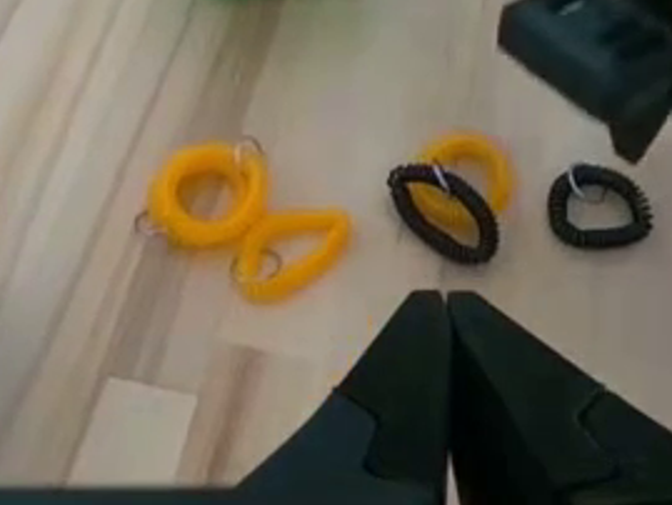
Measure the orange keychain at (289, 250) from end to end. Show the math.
Real span ≈ 5.9 cm
Edge pixels: (236, 277), (348, 221)
Span in the image = √((348 - 236)² + (277 - 221)²) = 125 px
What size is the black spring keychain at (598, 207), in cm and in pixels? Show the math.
Real span ≈ 5.2 cm
Edge pixels: (548, 207), (650, 207)
Span in the image = 650 - 548 = 102 px
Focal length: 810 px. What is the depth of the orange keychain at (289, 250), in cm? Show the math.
Depth = focal length × real span / span in the image = 810 × 5.9 / 125 = 38.2 cm
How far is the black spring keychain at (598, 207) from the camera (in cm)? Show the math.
Depth = focal length × real span / span in the image = 810 × 5.2 / 102 = 41.3 cm
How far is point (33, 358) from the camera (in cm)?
35.9
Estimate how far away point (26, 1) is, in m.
0.457
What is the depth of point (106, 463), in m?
0.340
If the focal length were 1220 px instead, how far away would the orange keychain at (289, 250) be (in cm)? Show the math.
Depth = focal length × real span / span in the image = 1220 × 5.9 / 125 = 57.6 cm
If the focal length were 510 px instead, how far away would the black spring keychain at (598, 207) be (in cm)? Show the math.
Depth = focal length × real span / span in the image = 510 × 5.2 / 102 = 26.0 cm
